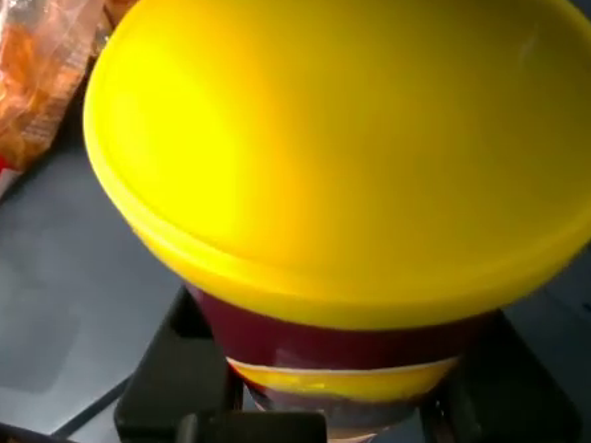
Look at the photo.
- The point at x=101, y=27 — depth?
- 0.269 metres.
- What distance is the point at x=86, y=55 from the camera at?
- 0.277 metres.
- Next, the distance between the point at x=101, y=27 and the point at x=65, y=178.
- 0.116 metres.
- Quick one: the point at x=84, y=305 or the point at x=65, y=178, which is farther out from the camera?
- The point at x=65, y=178.
